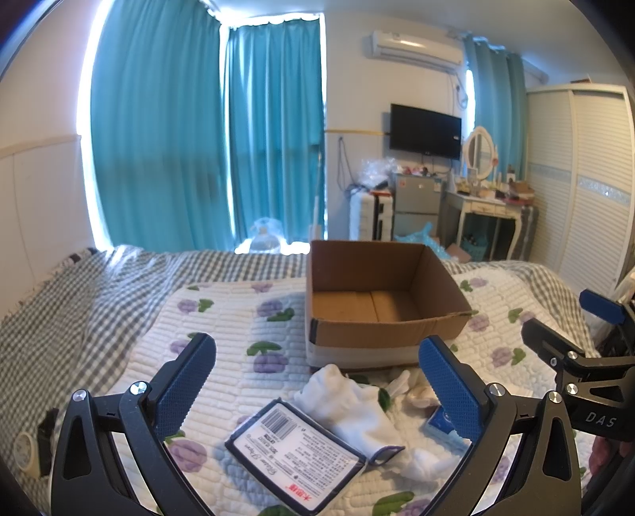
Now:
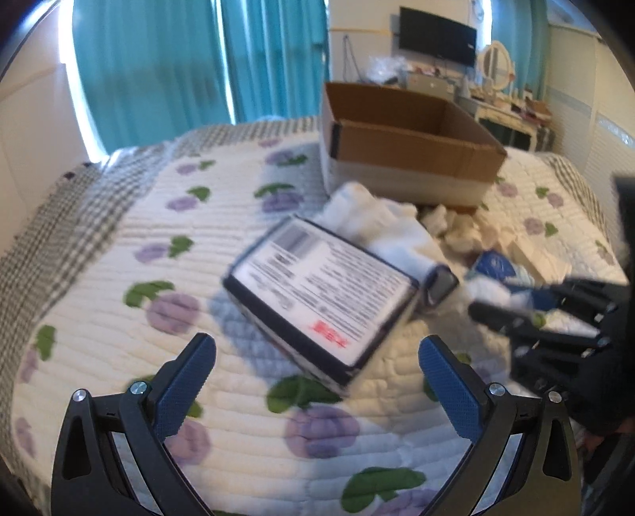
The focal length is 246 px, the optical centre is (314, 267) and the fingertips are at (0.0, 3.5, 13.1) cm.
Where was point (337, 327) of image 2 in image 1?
[304, 488]
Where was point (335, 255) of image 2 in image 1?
[306, 439]
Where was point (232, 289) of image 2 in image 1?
[233, 452]
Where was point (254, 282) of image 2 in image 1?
[249, 452]
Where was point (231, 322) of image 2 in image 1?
[231, 466]
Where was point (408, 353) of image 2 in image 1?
[361, 494]
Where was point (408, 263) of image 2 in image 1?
[361, 443]
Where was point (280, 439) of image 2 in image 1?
out of view
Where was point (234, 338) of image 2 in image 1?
[233, 477]
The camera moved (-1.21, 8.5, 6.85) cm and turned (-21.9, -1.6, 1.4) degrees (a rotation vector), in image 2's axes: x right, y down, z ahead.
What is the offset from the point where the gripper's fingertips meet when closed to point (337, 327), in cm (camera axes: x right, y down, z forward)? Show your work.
Match in image 1: (304, 488)
Lens distortion: too large to triangulate
Depth by eye ≈ 13.0 cm
Right of the camera = (x − centre x) × depth ÷ focal length = (337 − 314) × 13.0 ÷ 246 = 1.2 cm
Down from the camera = (y − centre y) × depth ÷ focal length = (327 − 267) × 13.0 ÷ 246 = 3.2 cm
Offset = (right, down, depth) − fingertips = (1.2, 3.2, 13.0) − (0.0, 3.5, 13.1) = (1.2, -0.3, -0.1) cm
Is that point where the fingertips would close? yes
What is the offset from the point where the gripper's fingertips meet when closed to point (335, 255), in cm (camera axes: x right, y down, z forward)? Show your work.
Match in image 1: (306, 439)
Lens distortion: too large to triangulate
Depth by eye ≈ 15.9 cm
Right of the camera = (x − centre x) × depth ÷ focal length = (335 − 314) × 15.9 ÷ 246 = 1.4 cm
Down from the camera = (y − centre y) × depth ÷ focal length = (255 − 267) × 15.9 ÷ 246 = -0.8 cm
Offset = (right, down, depth) − fingertips = (1.4, -0.8, 15.9) − (0.0, 3.5, 13.1) = (1.4, -4.3, 2.8) cm
Is that point where the fingertips would close? no
